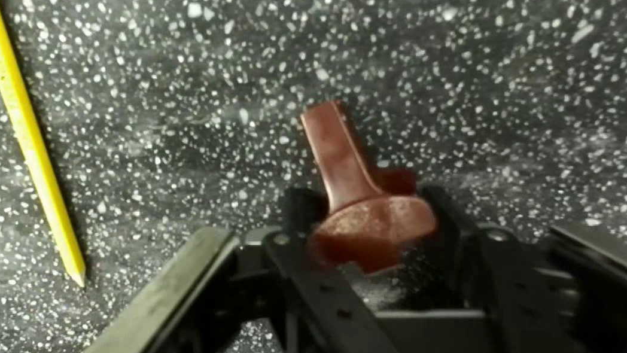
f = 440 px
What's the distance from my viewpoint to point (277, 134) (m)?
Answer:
0.165 metres
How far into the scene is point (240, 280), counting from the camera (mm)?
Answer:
114 millimetres
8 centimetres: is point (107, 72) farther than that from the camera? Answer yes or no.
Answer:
Yes
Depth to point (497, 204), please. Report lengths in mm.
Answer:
186 millimetres
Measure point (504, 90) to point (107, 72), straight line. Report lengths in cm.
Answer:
14.2 centimetres
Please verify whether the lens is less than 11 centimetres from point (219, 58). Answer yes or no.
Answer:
No
